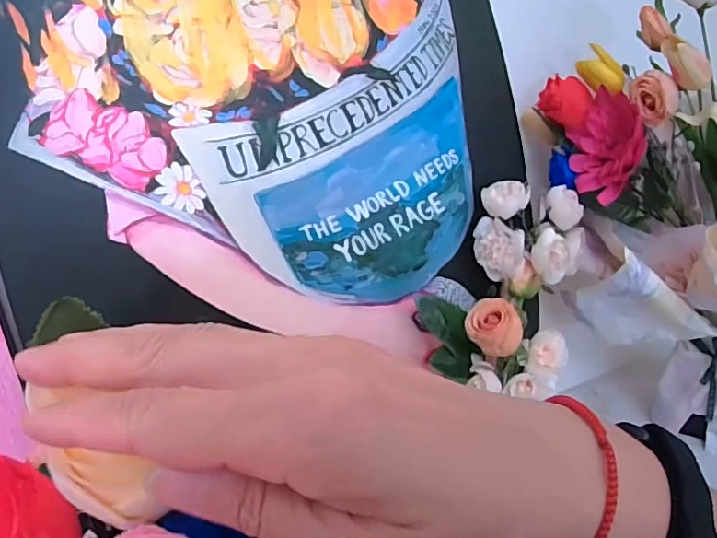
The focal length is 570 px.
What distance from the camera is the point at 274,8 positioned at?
1.343 ft

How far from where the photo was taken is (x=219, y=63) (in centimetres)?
40.2

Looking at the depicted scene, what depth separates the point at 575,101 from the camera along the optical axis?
46.5 cm

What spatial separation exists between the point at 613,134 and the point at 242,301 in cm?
34.7

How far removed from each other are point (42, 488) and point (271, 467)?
68mm

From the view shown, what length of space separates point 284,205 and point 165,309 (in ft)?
0.405

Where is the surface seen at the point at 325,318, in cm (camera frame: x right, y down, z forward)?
(-2.6, 4.0, 45.5)

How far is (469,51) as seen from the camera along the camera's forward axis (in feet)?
1.554

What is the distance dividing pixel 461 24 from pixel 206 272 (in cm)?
31.2

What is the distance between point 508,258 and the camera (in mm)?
455

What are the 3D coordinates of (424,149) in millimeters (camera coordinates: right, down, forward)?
(59, -98, 469)

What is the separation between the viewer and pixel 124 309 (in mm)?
414

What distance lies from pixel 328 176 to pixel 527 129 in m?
0.223

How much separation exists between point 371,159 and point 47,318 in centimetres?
32.8

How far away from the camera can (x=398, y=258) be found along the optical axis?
47.6cm

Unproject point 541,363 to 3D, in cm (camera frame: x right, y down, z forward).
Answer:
(15.3, 7.0, 44.0)

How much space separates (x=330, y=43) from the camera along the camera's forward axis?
0.429 metres

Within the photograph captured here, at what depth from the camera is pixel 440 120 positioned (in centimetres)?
47.0
